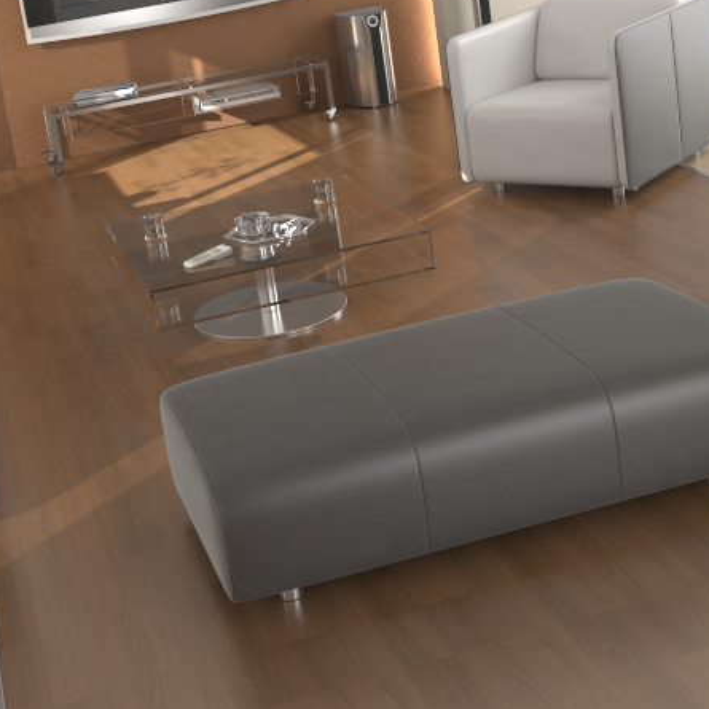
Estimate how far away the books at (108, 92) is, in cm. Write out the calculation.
Edge pixels: (72, 97), (136, 89)
True span ≈ 35.2 cm
Span in the image = sqrt((136 - 72)^2 + (97 - 89)^2) = 64 px
Focal length ≈ 1410 px
Depth = focal length * true span / span in the image = 1410 * 35.2 / 64 = 775.5 cm
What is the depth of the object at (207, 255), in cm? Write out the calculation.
Edge pixels: (183, 266), (231, 247)
True span ≈ 16.0 cm
Span in the image = sqrt((231 - 183)^2 + (266 - 247)^2) = 52 px
Depth = focal length * true span / span in the image = 1410 * 16.0 / 52 = 433.8 cm
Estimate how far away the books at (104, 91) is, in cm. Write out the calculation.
Edge pixels: (72, 97), (136, 89)
True span ≈ 35.3 cm
Span in the image = sqrt((136 - 72)^2 + (97 - 89)^2) = 64 px
Depth = focal length * true span / span in the image = 1410 * 35.3 / 64 = 777.7 cm
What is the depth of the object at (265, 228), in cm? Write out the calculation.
Edge pixels: (223, 236), (316, 221)
True span ≈ 31.2 cm
Span in the image = sqrt((316 - 223)^2 + (236 - 221)^2) = 94 px
Depth = focal length * true span / span in the image = 1410 * 31.2 / 94 = 468.0 cm
